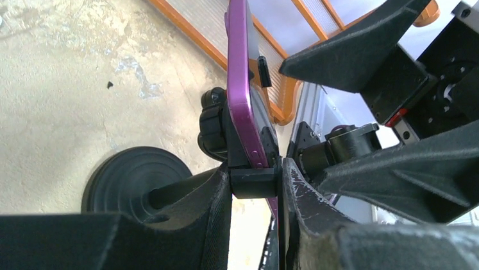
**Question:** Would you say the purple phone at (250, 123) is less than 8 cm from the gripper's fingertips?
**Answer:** Yes

